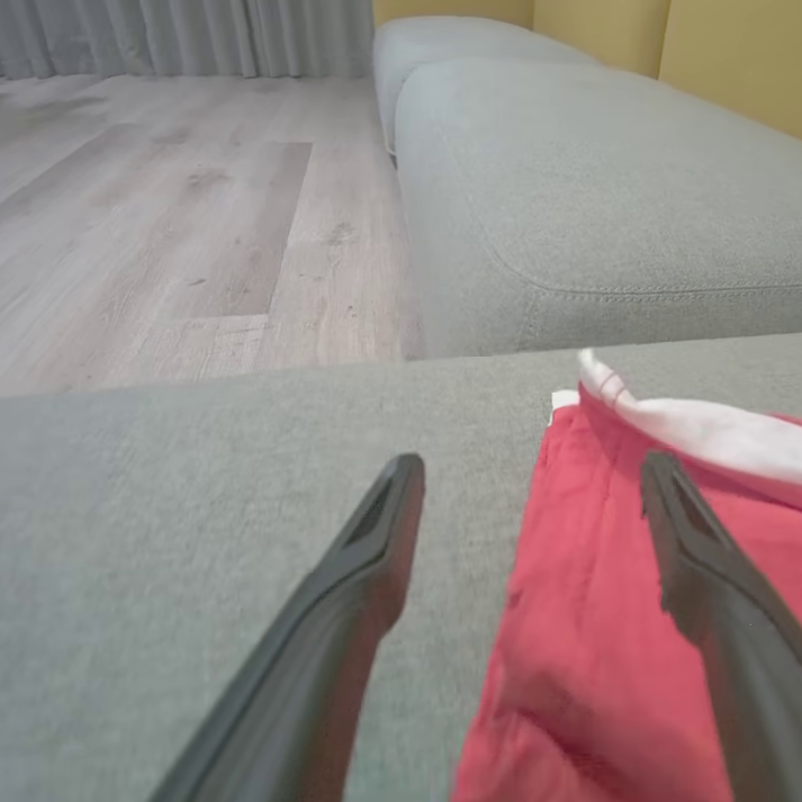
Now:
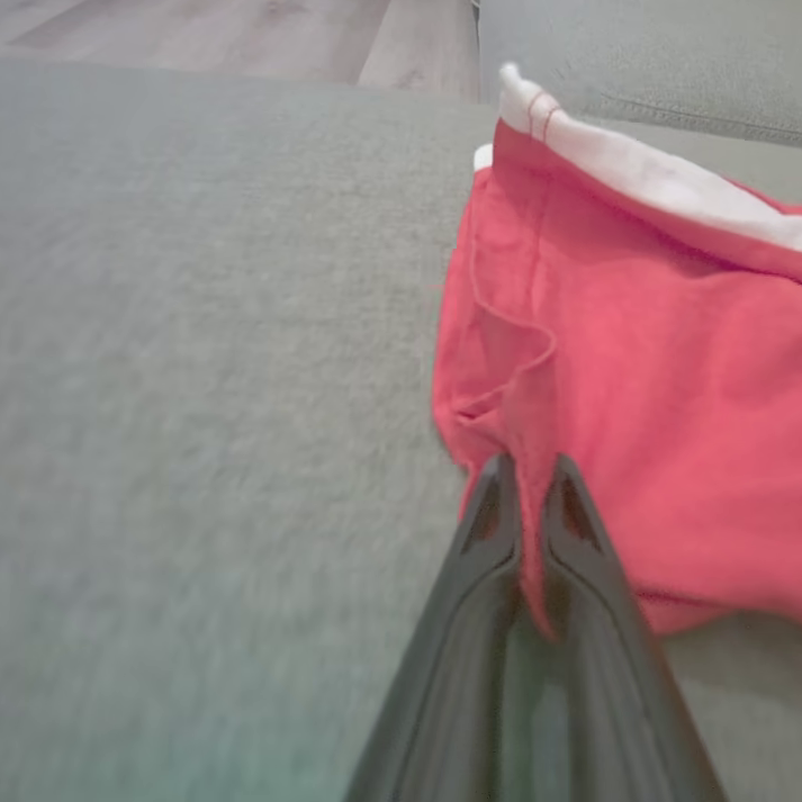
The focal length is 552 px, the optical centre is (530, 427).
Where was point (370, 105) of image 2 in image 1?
[272, 472]
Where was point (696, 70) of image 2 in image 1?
[631, 243]
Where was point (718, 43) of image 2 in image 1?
[645, 206]
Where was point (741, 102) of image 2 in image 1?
[684, 269]
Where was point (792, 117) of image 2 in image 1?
[738, 273]
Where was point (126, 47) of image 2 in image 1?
[45, 247]
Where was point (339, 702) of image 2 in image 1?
out of view
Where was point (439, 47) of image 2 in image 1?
[363, 195]
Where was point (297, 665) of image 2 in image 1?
out of view
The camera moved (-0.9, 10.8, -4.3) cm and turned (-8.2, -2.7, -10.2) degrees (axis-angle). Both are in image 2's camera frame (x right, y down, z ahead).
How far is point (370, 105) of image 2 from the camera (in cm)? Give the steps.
In image 1: (272, 472)
Lens distortion: small
Corrected for the turn = (272, 472) rotated by (8.2, 2.7, 10.2) degrees = (305, 350)
Shift in y = 350 − 105 = 245 px
Pixels from centre = 350 − 427 = -77 px
Depth = (focal length × move down − pixels from centre × move ahead) ÷ shift = (552 × 10.8 − (-77) × (-4.3)) ÷ 245 = (5961.6 − 331.1) ÷ 245 = 5630.5 ÷ 245 = 23.0 cm
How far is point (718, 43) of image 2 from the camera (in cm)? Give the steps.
In image 1: (645, 206)
Lens distortion: too large to triangulate
Estimated depth ≈ 47.4 cm
